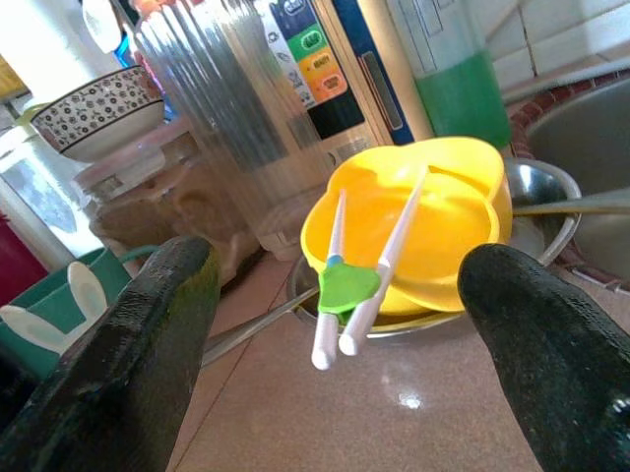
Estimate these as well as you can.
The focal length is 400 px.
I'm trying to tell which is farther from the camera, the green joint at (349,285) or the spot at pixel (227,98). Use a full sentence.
Of the green joint at (349,285) and the spot at pixel (227,98), the one with the larger depth is the spot at pixel (227,98).
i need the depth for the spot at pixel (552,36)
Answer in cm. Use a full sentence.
The camera sees the spot at pixel (552,36) at a depth of 43.0 centimeters.
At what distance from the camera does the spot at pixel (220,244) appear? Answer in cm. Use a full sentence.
The z-distance from the camera to the spot at pixel (220,244) is 33.4 centimeters.
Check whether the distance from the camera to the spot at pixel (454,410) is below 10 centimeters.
no
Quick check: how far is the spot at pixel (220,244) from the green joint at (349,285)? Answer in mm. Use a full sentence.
The real-world distance between the spot at pixel (220,244) and the green joint at (349,285) is approximately 208 millimeters.
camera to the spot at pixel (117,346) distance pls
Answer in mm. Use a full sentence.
From the viewpoint of this photo, the spot at pixel (117,346) is 61 millimeters away.
